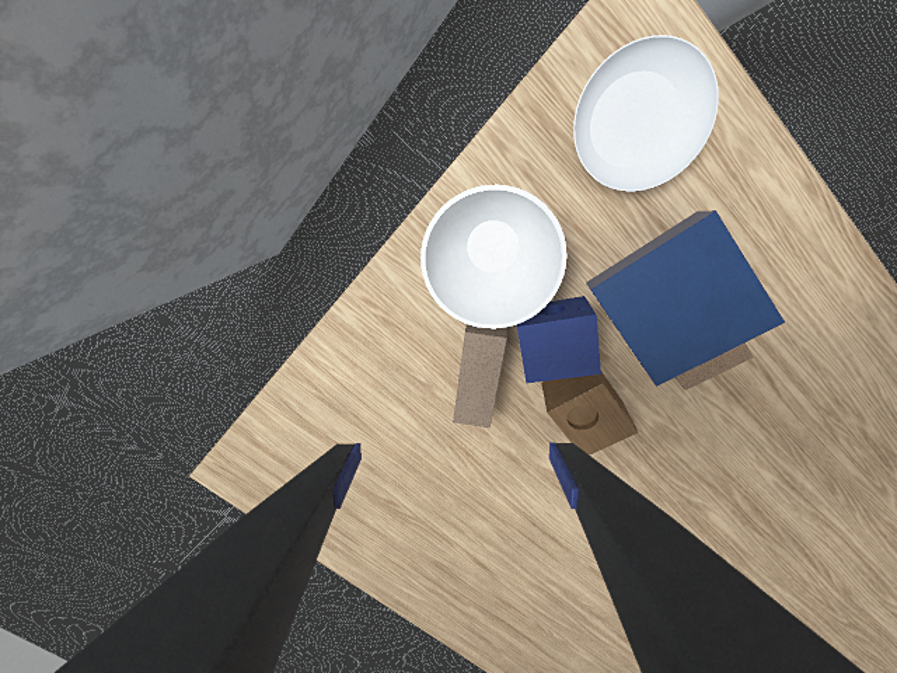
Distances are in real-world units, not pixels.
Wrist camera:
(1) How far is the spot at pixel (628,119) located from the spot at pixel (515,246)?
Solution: 6.0 inches
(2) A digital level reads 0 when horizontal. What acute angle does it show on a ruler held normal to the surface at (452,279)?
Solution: 29°
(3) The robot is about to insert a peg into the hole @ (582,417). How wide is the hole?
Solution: 1.4 inches
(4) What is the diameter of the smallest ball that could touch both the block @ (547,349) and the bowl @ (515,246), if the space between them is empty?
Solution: 0.4 inches
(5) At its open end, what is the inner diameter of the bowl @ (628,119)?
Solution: 4.5 inches
